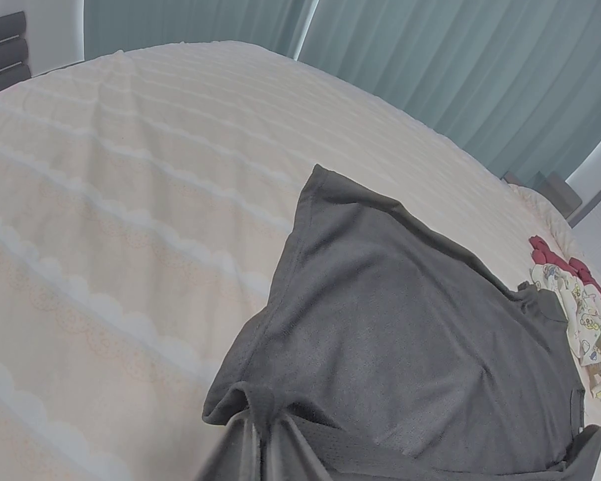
- Can you tell how far the spot at <458, 202> is from the camera?
- 51.8 centimetres
- Estimate the distance that separates the spot at <458, 202> and the spot at <142, 242>.
- 57.8 centimetres
- I want to know how far the spot at <442, 94> is from the camera.
- 125.9 centimetres
- How far are the spot at <442, 94> and the spot at <192, 208> from each other?
- 156.6 centimetres
- Work out how far the spot at <199, 277> is from the camera's viewpoint.
- 17.0 centimetres
- Order the spot at <348, 357> and the spot at <368, 64> by distance to the camera: which is closest?
- the spot at <348, 357>
- So which is further, the spot at <192, 208> or the spot at <142, 242>?
- the spot at <192, 208>
